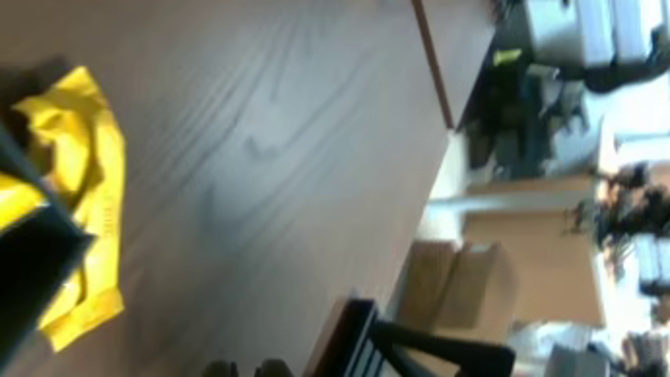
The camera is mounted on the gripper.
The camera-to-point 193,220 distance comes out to 39 cm.
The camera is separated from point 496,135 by 411 cm.
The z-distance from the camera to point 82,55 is 31 cm.
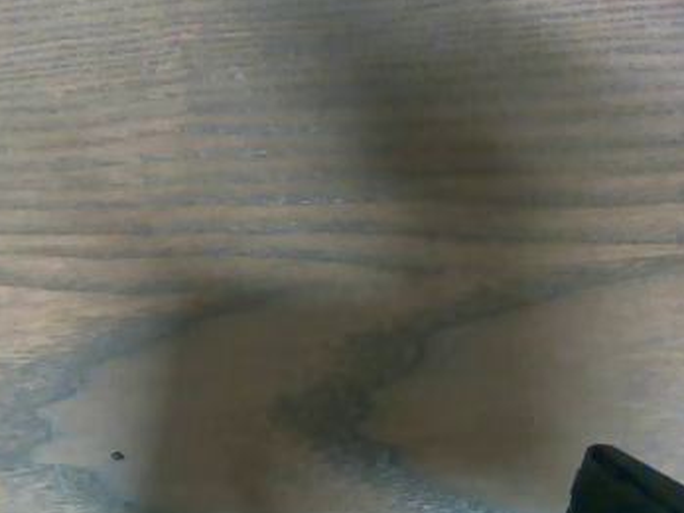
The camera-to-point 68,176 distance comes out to 18 cm.
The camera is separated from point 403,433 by 16 cm.
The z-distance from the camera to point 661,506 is 8 cm.
